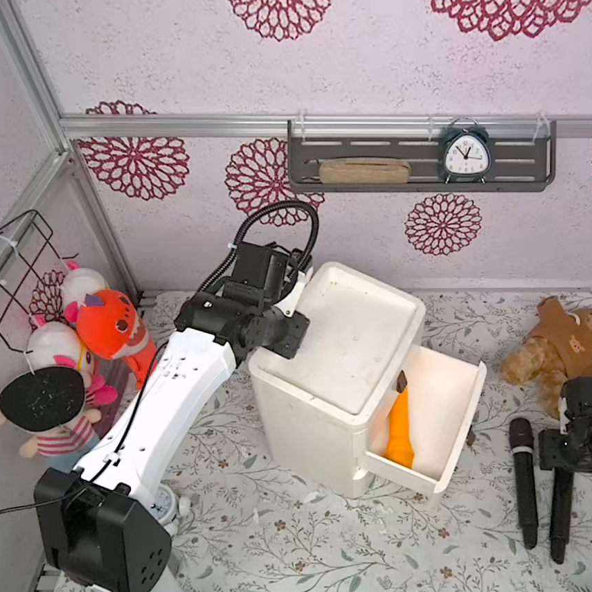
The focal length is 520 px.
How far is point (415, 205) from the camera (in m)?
1.117
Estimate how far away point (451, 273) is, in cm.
125.7
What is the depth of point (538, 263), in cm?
124.0
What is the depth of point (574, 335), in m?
1.051
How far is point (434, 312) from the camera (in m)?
1.208
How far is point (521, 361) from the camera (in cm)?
96.9
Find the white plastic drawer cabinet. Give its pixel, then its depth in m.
(316, 410), 0.737 m
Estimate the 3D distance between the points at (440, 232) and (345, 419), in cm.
60.5
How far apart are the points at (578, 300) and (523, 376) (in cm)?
38.0
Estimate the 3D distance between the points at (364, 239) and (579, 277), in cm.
54.4
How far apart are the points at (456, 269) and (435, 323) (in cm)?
15.8
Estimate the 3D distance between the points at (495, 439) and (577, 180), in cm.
55.9
